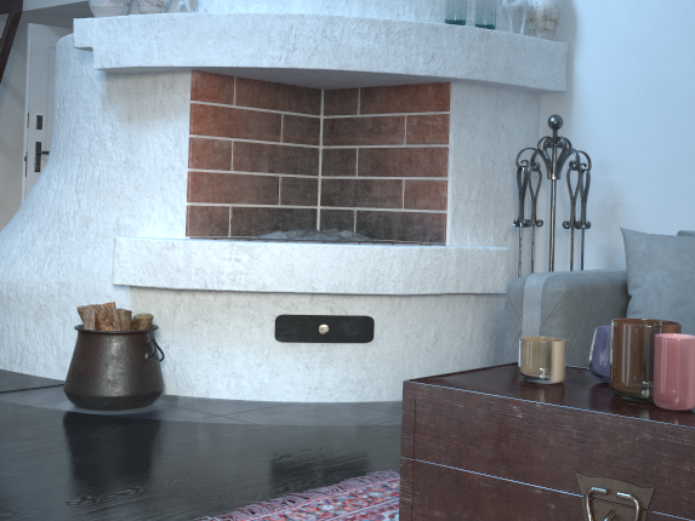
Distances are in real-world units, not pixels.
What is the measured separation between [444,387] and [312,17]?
2692 millimetres

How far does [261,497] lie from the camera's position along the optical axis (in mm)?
3078

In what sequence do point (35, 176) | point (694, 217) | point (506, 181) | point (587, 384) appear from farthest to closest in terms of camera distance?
point (35, 176) → point (506, 181) → point (694, 217) → point (587, 384)

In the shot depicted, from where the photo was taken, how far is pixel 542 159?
453cm

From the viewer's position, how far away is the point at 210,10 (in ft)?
15.1

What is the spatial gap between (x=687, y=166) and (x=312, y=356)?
178cm

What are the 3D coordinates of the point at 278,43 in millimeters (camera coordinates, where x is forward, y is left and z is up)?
(4382, 282, 888)

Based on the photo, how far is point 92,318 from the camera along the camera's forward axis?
4311 mm

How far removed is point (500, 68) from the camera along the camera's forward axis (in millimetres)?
4578

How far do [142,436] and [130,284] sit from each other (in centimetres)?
95

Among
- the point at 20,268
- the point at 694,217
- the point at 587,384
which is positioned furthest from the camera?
the point at 20,268

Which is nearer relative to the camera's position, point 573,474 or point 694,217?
point 573,474

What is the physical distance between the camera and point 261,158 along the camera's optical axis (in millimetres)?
4885

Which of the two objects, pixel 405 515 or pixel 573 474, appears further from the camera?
pixel 405 515

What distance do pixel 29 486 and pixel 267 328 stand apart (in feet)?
5.05

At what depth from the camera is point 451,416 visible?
6.50ft

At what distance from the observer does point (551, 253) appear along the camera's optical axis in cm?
455

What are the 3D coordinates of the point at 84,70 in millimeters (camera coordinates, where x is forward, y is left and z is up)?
(5038, 1207, 877)

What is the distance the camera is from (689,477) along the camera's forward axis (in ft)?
5.44

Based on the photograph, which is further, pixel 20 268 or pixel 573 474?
pixel 20 268

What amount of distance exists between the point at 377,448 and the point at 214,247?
123 centimetres

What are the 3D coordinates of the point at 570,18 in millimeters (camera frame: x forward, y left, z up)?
(4830, -1026, 1114)

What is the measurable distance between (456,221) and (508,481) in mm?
2845
